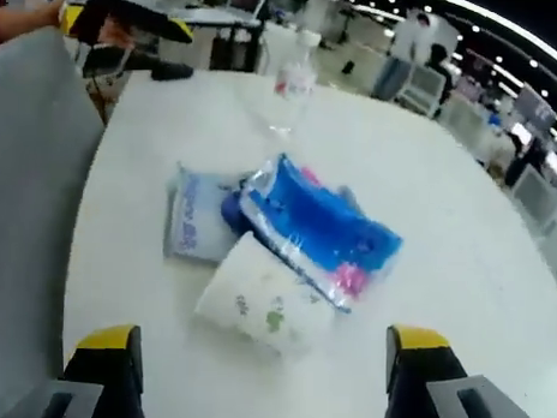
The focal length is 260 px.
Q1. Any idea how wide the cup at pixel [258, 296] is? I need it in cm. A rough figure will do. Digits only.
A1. 5

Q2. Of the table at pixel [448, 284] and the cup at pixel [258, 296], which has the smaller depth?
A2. cup

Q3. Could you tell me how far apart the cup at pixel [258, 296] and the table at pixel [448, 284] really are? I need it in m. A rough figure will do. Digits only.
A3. 0.28

